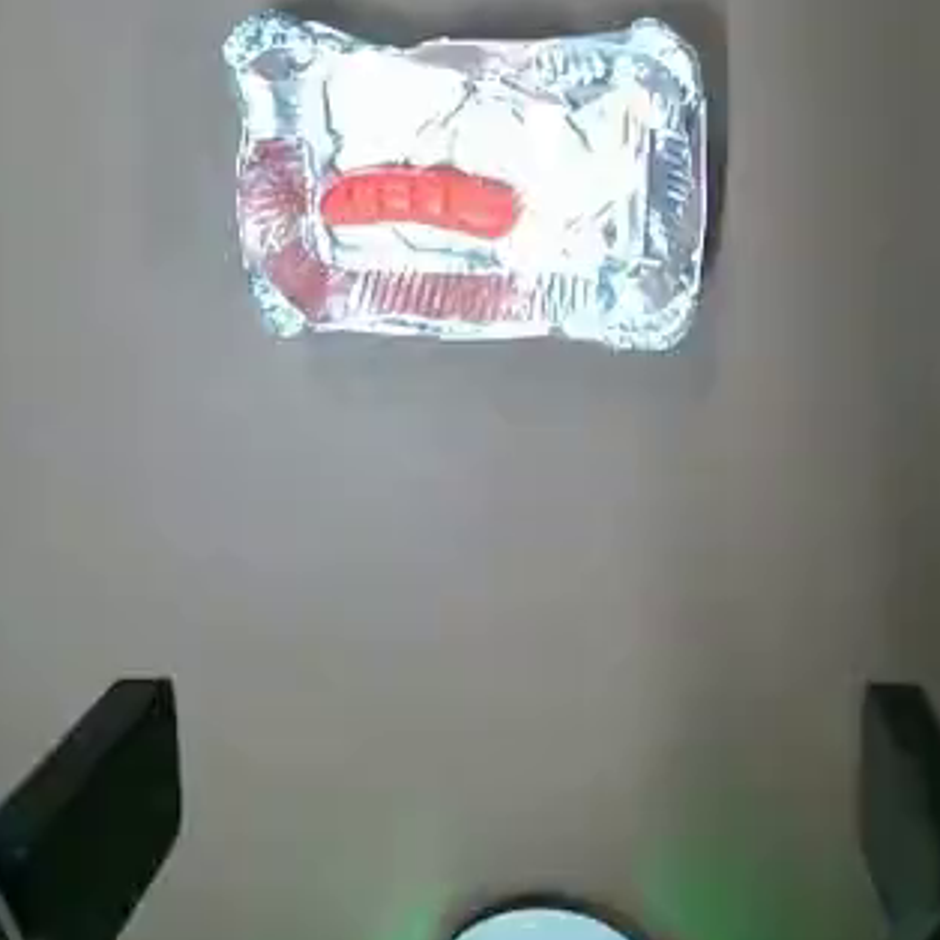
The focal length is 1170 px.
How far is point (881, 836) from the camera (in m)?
0.134
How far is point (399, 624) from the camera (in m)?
0.670
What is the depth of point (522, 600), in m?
0.665
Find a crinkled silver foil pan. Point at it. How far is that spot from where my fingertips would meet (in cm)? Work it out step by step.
Where the fingertips would meet: at (527, 701), depth ≈ 15.6 cm
Crinkled silver foil pan: at (633, 172), depth ≈ 58.3 cm
Forward = object depth − fingertip depth = 58.3 − 15.6 = 42.7 cm
Right of the fingertips ≈ 3.0 cm
Down from the fingertips ≈ -12.7 cm
Distance = √(forward² + right² + down²) = √(42.7² + 3.0² + (-12.7)²) = 44.6 cm
